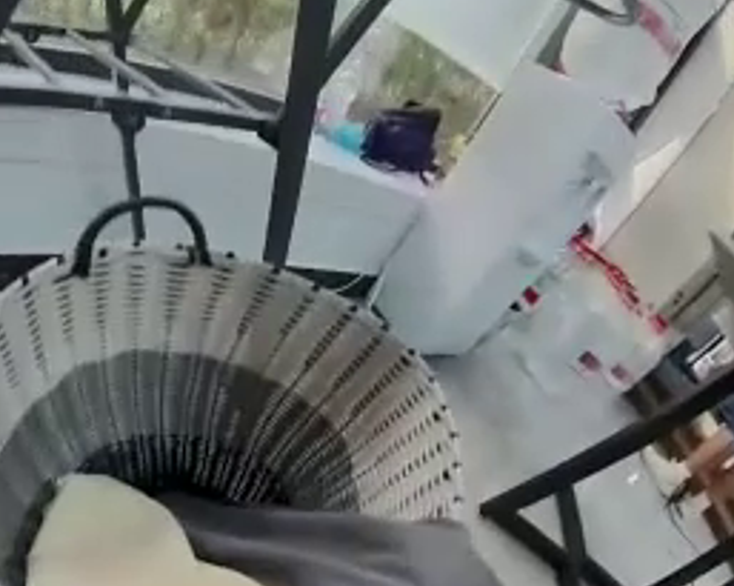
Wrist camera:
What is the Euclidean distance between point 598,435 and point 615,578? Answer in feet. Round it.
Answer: 3 feet
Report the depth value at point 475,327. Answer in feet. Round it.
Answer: 5 feet
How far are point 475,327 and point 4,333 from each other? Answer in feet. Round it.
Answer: 4 feet
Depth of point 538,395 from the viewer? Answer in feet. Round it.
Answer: 6 feet
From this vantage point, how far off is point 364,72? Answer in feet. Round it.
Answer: 4 feet
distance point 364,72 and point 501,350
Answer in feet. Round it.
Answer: 4 feet
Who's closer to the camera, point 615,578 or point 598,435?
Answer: Point 615,578
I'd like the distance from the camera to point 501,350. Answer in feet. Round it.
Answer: 6 feet
